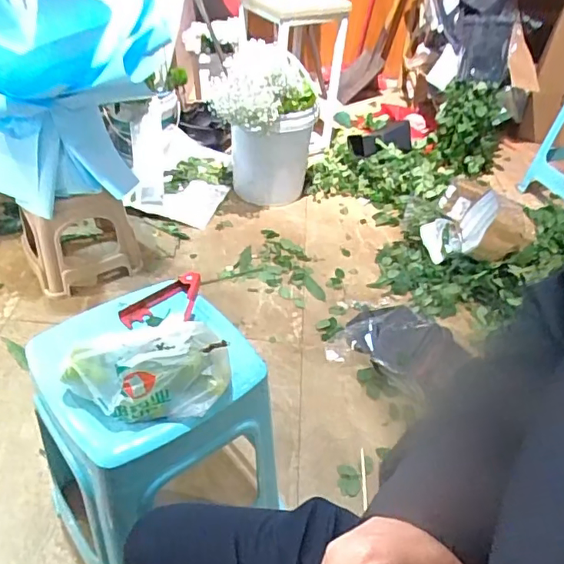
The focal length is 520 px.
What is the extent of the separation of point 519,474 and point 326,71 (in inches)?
97.96

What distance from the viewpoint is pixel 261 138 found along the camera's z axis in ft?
5.24

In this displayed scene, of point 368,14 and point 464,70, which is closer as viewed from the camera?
point 464,70

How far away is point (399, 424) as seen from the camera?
118.1 cm

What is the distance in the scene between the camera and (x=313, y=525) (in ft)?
1.68

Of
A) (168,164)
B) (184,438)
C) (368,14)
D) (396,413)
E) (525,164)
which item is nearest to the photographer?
(184,438)

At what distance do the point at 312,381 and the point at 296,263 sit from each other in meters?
0.44

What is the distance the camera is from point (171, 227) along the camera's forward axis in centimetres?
169.4

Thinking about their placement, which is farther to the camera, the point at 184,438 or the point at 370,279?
the point at 370,279

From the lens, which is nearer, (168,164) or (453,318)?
(453,318)

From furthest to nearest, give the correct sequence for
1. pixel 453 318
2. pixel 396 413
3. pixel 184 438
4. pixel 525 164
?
pixel 525 164 → pixel 453 318 → pixel 396 413 → pixel 184 438

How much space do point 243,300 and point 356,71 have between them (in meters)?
1.48

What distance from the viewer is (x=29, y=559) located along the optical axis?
93.1cm

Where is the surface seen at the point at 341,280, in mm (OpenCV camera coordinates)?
(175, -5, 1541)

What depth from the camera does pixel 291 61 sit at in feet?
5.39

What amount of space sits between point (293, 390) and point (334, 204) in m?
0.80

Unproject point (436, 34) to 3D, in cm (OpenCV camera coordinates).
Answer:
(58.9, -94.7, 202.8)

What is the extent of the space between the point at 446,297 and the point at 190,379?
102.2 centimetres

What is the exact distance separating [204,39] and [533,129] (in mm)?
1378

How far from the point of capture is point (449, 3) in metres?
2.05

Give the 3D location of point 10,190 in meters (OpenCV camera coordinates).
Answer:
(-0.657, -0.222, 1.274)

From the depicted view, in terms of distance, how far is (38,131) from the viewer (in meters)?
1.21

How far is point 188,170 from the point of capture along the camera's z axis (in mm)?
1911
